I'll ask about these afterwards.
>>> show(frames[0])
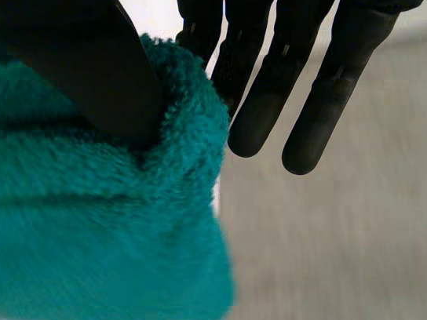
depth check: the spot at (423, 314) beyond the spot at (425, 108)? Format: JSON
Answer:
{"estimate": false}
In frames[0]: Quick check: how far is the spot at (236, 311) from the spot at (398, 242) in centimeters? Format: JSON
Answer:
{"estimate_cm": 33.8}
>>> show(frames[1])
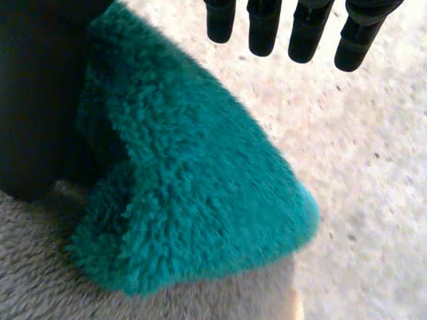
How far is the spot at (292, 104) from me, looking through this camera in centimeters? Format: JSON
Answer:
{"estimate_cm": 55.5}
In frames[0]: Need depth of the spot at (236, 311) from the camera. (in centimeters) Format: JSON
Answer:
{"estimate_cm": 61.2}
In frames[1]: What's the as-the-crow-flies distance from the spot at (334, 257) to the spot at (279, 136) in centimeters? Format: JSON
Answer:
{"estimate_cm": 22.0}
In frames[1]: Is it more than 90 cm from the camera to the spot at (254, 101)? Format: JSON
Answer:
{"estimate": false}
